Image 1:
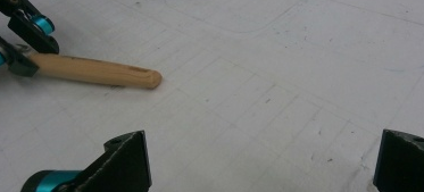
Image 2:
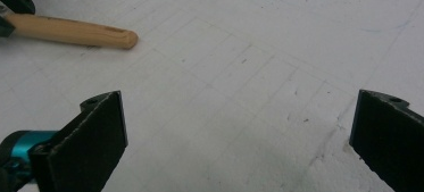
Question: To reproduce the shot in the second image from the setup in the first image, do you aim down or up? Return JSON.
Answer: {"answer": "down"}

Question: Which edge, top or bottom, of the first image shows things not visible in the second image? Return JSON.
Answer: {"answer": "top"}

